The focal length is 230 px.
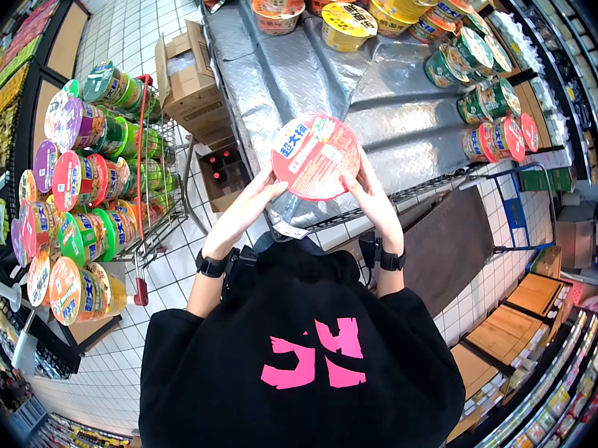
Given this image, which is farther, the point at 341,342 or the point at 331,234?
the point at 331,234

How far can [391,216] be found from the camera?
1.160ft

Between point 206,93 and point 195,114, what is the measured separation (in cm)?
12.8

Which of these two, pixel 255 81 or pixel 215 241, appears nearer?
pixel 215 241

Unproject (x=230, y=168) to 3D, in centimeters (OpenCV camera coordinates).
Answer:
(-40.7, -32.7, 129.4)

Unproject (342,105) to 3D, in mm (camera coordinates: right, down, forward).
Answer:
(112, -305, 531)

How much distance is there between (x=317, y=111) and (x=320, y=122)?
222 millimetres

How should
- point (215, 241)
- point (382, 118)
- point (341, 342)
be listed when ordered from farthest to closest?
point (382, 118) → point (215, 241) → point (341, 342)

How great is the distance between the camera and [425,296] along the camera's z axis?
1.424 m

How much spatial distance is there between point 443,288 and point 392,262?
1.442m

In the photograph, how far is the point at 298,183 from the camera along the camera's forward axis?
0.367 meters

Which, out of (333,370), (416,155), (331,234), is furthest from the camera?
(331,234)

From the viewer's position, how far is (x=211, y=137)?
1.086 m

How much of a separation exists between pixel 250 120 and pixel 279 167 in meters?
0.298

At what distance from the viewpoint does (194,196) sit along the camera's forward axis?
1.447 metres

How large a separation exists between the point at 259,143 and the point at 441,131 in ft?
1.963

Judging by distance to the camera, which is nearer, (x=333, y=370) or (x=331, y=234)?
(x=333, y=370)

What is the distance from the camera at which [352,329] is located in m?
0.266

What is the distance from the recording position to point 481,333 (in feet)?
5.057

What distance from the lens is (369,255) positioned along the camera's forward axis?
1.362 feet

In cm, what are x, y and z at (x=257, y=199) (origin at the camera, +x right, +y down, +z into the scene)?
(-5.6, -3.4, 31.2)

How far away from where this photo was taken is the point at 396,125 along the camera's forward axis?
22.59 inches

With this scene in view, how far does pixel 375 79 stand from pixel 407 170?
11.51 inches
